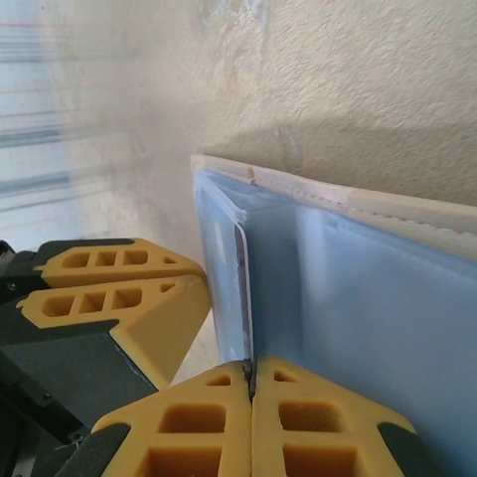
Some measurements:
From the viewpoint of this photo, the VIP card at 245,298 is four inches away.
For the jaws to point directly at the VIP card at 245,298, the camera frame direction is up.
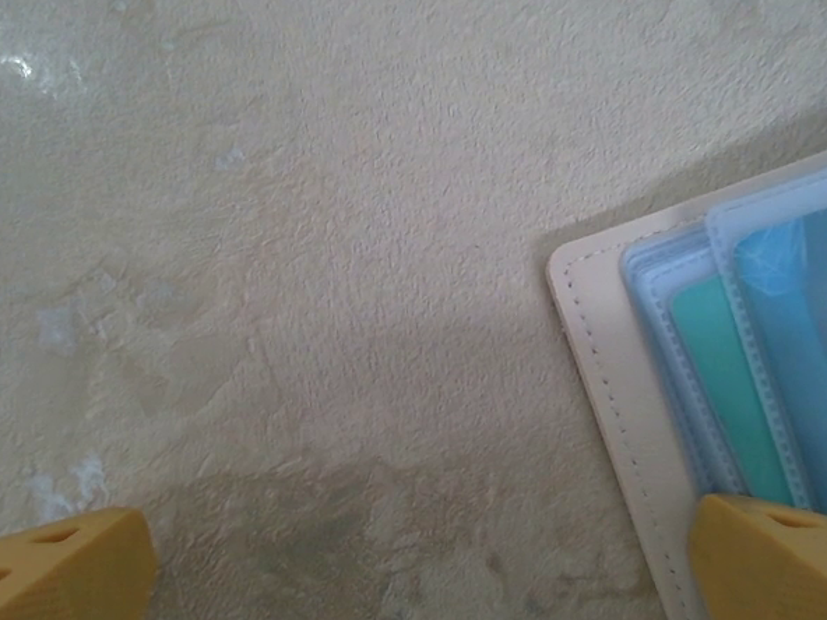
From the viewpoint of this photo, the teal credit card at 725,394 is four inches away.
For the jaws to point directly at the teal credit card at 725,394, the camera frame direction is up.
